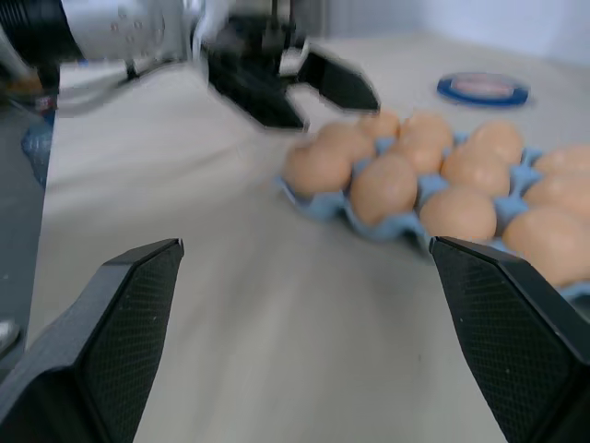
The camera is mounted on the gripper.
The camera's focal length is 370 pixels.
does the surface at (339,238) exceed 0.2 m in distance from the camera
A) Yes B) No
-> A
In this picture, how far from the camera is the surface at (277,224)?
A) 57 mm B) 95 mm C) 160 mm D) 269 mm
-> D
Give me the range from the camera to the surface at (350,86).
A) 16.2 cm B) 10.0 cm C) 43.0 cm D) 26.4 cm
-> D
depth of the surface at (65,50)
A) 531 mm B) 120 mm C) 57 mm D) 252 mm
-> D
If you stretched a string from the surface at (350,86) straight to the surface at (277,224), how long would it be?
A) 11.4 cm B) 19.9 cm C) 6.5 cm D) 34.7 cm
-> A
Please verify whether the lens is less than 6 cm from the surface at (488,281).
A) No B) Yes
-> A
